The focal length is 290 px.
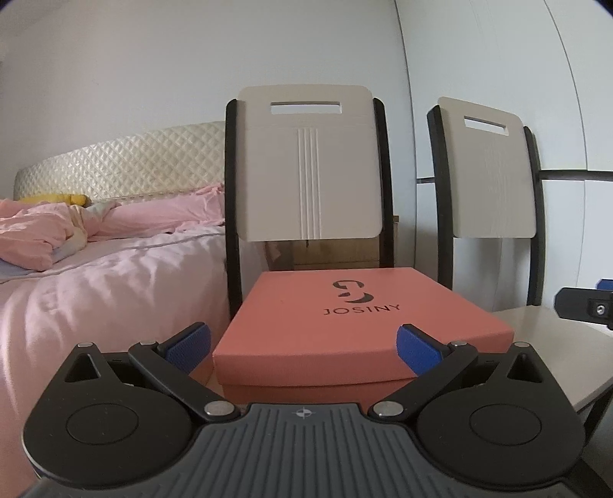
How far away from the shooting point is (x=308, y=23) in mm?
1227

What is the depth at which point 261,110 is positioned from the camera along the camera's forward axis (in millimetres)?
543

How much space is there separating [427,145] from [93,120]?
1913 millimetres

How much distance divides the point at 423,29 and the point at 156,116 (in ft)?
4.874

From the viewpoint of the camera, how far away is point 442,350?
93mm

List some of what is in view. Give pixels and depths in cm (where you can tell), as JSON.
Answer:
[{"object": "white chair", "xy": [306, 164], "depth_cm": 55.7}, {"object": "salmon-pink lidded box marked JOSINY", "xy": [345, 326]}]

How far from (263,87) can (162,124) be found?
106.2 centimetres

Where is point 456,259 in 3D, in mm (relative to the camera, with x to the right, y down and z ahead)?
(647, 8, 1090)

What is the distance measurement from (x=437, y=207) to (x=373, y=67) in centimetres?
118.5

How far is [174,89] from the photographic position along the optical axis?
1.262 m

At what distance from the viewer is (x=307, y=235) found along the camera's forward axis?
1.868ft

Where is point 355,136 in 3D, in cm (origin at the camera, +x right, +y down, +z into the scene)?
(10.9, -25.2, 55.3)

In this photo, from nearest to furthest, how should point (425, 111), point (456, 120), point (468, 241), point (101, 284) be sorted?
point (101, 284), point (456, 120), point (468, 241), point (425, 111)

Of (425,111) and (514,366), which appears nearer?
(514,366)

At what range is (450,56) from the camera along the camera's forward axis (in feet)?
2.861

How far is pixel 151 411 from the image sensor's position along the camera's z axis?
0.181ft

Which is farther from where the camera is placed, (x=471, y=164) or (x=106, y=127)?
(x=106, y=127)

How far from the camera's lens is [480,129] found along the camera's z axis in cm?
54.8
